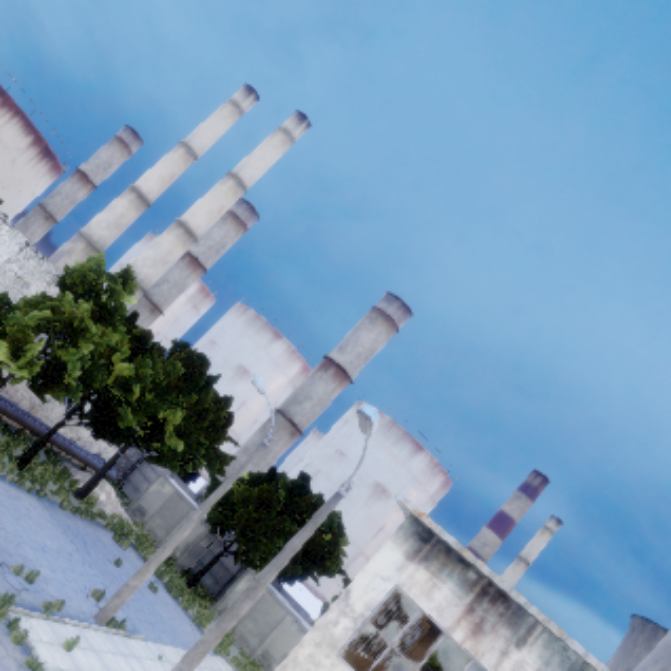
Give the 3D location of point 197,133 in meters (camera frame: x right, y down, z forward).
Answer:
(-13.01, -18.52, 60.87)

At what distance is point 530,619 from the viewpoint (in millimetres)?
19081

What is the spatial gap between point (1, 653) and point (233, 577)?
29107mm

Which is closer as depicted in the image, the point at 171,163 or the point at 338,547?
the point at 338,547

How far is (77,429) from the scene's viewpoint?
137 ft

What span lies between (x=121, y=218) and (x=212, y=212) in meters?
8.71

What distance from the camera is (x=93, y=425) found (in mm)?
30261

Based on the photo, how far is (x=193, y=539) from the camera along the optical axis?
41.9 m

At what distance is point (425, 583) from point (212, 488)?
23139 mm

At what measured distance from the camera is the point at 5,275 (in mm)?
31653

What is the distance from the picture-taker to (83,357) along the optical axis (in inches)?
1136

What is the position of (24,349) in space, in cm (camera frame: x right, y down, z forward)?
(-1283, 56, 2652)

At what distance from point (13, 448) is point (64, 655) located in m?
15.9

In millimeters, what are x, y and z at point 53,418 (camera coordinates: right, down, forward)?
(-17272, 5048, 39581)

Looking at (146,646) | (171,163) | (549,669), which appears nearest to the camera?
(549,669)

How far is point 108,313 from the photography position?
28361 mm

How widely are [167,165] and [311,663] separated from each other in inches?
1951

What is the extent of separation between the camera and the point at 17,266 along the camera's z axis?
31946mm

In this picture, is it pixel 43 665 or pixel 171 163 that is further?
pixel 171 163

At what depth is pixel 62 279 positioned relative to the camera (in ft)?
92.4

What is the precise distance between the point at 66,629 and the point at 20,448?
16.5 meters

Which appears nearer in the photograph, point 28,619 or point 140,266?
point 28,619

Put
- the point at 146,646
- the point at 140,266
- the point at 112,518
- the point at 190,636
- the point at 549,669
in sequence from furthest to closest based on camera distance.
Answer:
the point at 140,266
the point at 112,518
the point at 190,636
the point at 146,646
the point at 549,669
